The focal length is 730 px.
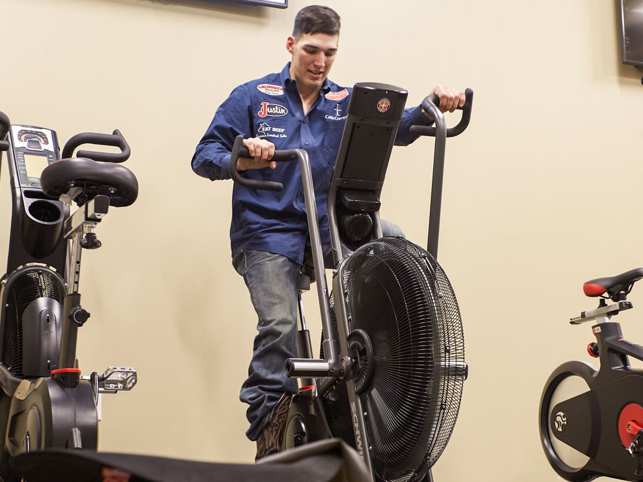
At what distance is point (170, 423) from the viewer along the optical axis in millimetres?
3004

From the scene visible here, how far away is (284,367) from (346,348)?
1.28ft

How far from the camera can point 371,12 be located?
3.51 metres

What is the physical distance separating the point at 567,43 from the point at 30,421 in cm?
319

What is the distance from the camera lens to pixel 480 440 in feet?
11.2

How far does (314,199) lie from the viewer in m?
2.28

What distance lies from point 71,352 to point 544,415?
81.3 inches

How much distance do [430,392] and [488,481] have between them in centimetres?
199

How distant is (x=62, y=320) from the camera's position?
6.59 feet

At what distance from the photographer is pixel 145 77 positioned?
3155 mm

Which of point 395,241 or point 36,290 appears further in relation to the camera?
point 36,290

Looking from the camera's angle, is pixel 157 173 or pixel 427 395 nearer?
pixel 427 395

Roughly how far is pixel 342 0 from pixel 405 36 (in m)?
0.35

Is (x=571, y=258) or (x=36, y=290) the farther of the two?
(x=571, y=258)

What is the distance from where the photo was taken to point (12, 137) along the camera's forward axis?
2512 millimetres

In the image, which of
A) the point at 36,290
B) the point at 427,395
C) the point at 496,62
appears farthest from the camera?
the point at 496,62

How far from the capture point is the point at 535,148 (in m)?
3.74

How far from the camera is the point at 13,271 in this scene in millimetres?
2414

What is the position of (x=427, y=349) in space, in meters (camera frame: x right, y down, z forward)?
(0.25, 0.25, 1.69)

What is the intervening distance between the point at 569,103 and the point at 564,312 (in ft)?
3.59

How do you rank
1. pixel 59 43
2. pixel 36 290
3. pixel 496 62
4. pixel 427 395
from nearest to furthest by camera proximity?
pixel 427 395
pixel 36 290
pixel 59 43
pixel 496 62

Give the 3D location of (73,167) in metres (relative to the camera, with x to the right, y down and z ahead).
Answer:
(-0.66, -0.20, 1.96)

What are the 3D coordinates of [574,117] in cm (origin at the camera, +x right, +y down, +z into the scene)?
(133, -65, 384)
